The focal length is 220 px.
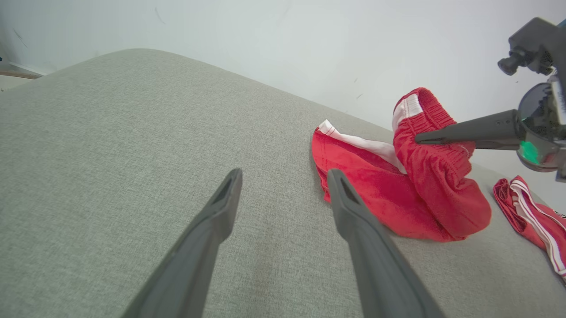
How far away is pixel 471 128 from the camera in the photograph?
18.2 cm

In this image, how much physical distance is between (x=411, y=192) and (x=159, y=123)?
290 mm

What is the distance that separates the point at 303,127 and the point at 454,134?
0.183m

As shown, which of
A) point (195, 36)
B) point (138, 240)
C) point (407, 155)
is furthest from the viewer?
point (195, 36)

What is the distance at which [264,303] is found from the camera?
14.8 cm

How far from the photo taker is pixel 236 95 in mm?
346

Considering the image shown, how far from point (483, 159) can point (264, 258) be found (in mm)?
867

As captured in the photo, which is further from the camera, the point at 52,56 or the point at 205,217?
the point at 52,56

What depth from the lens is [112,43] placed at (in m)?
0.579

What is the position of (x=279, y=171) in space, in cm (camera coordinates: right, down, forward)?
(-0.2, 2.0, 23.7)

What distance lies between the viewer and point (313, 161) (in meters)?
0.267

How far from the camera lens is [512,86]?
0.554 meters

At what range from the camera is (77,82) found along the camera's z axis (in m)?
0.266

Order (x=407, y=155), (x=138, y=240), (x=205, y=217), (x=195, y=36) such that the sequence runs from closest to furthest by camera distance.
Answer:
(x=205, y=217)
(x=138, y=240)
(x=407, y=155)
(x=195, y=36)

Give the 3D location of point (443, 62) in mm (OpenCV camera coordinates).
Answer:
(417, -234, 540)

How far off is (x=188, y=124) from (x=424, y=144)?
25.7cm

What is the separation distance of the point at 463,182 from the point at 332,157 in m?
0.130

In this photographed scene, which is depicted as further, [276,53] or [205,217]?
[276,53]

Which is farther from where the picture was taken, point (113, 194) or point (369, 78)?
point (369, 78)

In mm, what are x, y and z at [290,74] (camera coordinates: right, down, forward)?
(25, -217, 593)

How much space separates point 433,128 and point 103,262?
298 mm

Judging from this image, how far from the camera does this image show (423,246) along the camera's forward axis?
0.224 meters

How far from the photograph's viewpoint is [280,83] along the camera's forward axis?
2.003ft
